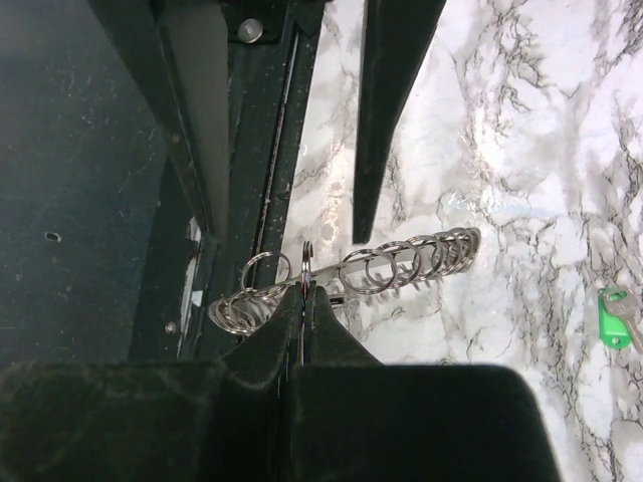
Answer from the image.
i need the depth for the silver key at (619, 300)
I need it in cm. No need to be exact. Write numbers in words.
thirty-two centimetres
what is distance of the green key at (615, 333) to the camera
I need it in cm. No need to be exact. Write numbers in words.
thirty-two centimetres
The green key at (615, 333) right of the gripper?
yes
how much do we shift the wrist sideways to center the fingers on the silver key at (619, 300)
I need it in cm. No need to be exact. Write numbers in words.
right: twenty-five centimetres
